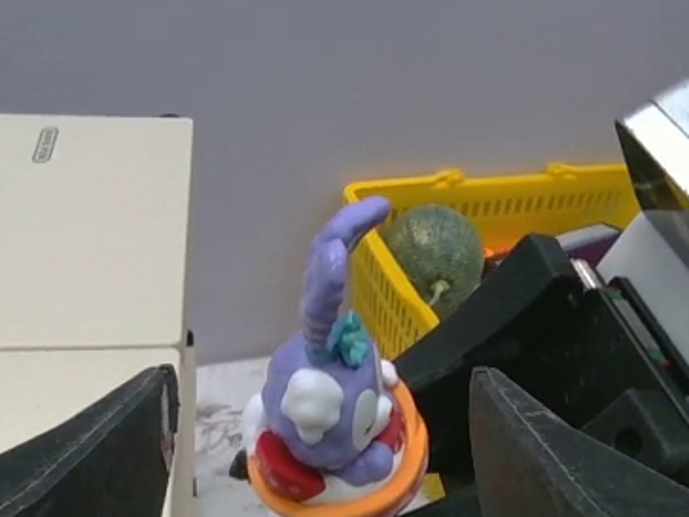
[INFO] the spot at pixel (290, 69) z-depth: 770 mm
[INFO] depth of the toy at (334, 419): 164 mm
[INFO] the spot at pixel (290, 69) to the toy at (334, 419) dist: 650 mm
